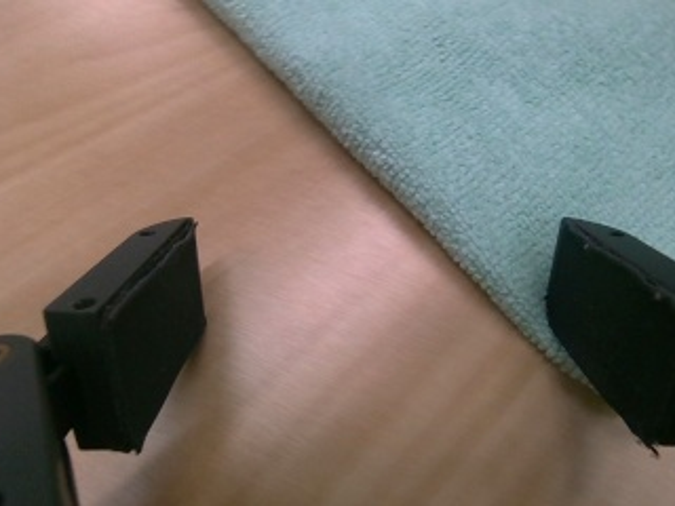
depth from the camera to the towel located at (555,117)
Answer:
approx. 11.0 centimetres
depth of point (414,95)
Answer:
approx. 11.0 centimetres
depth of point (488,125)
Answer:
approx. 10.7 centimetres
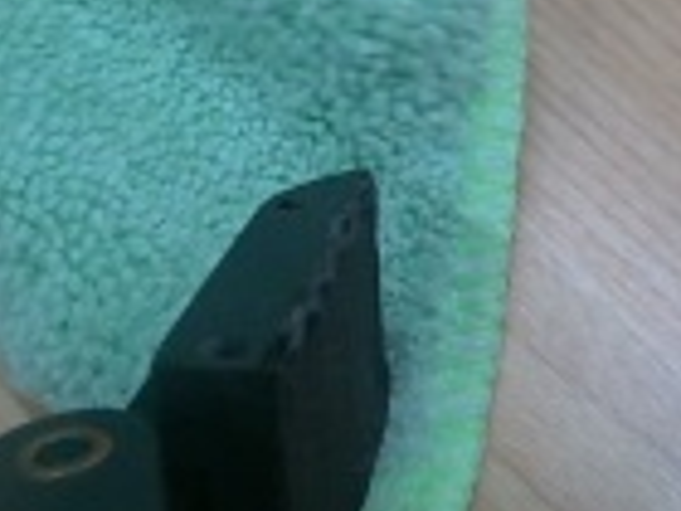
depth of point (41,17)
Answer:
approx. 11.4 centimetres
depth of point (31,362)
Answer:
approx. 10.2 centimetres
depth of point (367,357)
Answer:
approx. 8.6 centimetres
